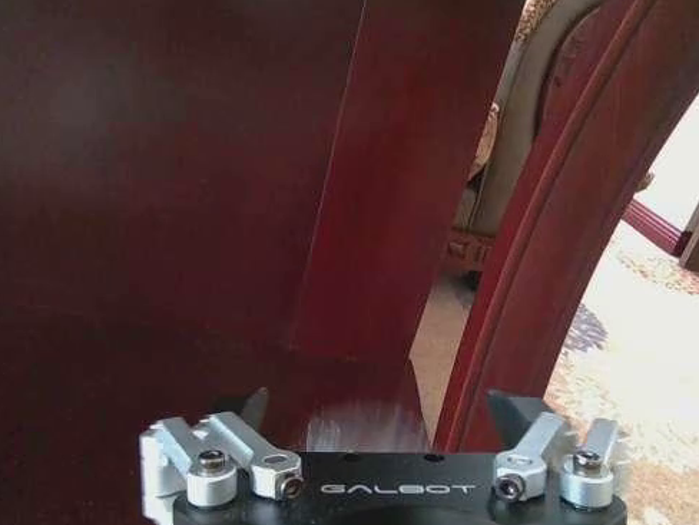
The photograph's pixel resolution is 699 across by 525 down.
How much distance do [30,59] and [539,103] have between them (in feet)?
2.70

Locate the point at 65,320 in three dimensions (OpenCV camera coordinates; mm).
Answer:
(-390, 80, 765)

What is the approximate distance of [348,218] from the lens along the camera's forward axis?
745mm

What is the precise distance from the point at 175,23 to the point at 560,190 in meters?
0.48

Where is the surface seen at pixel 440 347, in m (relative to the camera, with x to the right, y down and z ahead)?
(0.168, 0.157, 1.030)

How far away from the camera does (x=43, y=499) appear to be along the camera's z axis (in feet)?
1.73

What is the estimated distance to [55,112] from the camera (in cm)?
66.6

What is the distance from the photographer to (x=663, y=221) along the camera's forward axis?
1946mm

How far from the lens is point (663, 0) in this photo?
0.29 metres

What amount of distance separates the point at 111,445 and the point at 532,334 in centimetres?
46.3

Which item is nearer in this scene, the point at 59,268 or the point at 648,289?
the point at 59,268

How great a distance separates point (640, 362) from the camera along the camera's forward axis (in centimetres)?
116.3

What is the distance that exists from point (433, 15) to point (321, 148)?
20.1 cm

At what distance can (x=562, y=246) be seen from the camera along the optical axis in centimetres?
38.9

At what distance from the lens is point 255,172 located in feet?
2.34

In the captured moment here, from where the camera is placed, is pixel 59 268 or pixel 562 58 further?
pixel 562 58

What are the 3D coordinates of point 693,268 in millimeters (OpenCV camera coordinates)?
(1112, 21, 1787)

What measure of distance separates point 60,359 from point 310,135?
0.42 meters

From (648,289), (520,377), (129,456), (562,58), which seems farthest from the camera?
(648,289)

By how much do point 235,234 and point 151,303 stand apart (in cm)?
15.9

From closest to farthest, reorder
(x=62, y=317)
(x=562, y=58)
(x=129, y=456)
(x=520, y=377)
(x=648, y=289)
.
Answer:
(x=520, y=377)
(x=129, y=456)
(x=62, y=317)
(x=562, y=58)
(x=648, y=289)

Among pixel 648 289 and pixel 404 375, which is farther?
pixel 648 289

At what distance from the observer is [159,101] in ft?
2.20
